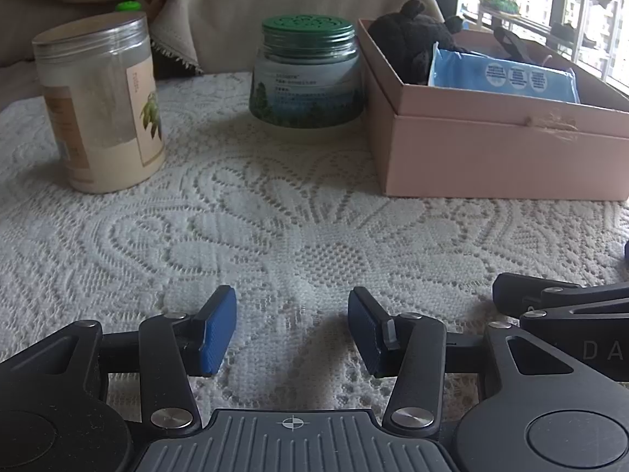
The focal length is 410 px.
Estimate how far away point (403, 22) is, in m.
0.296
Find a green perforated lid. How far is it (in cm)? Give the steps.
Pixel: (307, 25)
Opposite edges: (263, 36), (355, 36)
Size in the image = 355 - 263 = 92 px
Physical size ≈ 6.1 cm
Distance = focal length × physical size / size in the image = 410 × 6.1 / 92 = 27.2 cm
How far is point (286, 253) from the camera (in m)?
0.195
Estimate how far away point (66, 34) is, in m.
0.188
